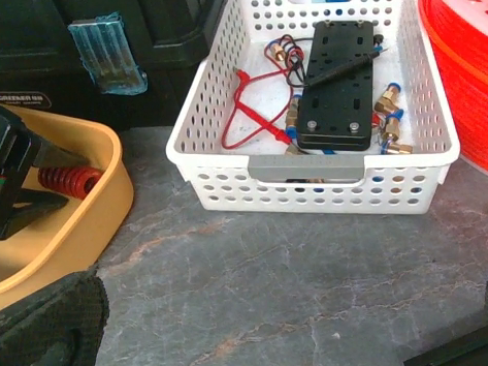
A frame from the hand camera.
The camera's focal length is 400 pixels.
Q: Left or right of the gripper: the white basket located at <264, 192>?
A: That's left.
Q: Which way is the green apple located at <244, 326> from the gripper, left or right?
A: I can't tell, because I don't see any green apple.
